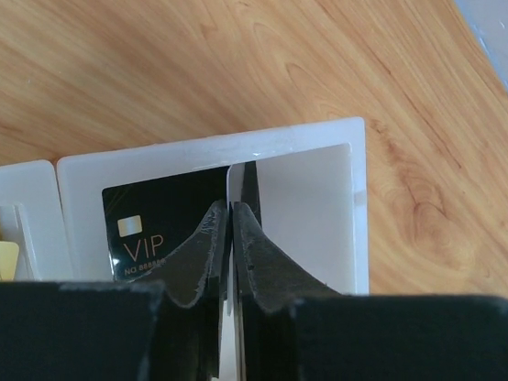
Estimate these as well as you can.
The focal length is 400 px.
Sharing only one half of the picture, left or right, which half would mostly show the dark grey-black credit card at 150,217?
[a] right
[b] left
b
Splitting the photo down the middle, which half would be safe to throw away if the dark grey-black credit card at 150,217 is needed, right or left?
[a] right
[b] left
a
